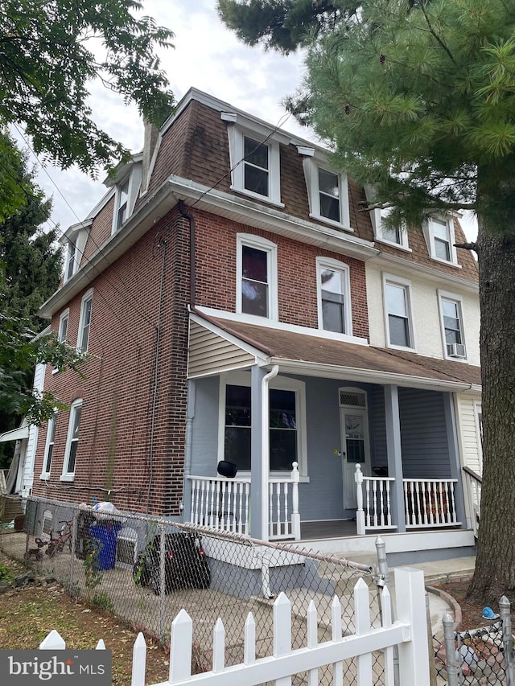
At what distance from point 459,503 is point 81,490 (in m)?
8.27

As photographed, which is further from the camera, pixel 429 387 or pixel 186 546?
pixel 429 387

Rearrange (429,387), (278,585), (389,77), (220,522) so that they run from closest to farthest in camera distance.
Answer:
(389,77) → (278,585) → (220,522) → (429,387)

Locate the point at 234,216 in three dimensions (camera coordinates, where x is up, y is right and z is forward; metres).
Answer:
(2.57, -0.47, 9.77)

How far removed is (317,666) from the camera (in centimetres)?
221

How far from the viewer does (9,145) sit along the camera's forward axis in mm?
6812

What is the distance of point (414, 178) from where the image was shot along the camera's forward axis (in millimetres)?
5754

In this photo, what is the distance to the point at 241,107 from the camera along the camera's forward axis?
10.9m

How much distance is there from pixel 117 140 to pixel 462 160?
5.49 metres

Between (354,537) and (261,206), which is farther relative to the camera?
(261,206)

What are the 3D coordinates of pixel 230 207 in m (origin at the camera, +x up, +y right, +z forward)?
(2.68, -0.54, 9.55)

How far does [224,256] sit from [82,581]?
19.8 feet

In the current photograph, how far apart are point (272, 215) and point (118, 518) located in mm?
6561

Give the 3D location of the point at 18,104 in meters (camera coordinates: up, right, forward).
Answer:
(3.58, -3.57, 7.20)

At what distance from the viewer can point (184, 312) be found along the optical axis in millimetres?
8852

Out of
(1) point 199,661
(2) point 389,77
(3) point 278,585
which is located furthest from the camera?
(3) point 278,585

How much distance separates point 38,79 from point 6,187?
1826 mm

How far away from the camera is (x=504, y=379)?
615cm

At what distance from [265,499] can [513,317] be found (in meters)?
4.15

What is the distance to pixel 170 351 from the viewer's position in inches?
340

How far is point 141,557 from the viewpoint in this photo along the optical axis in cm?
692

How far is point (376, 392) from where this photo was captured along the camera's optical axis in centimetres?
1184

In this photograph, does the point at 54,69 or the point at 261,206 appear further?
the point at 261,206
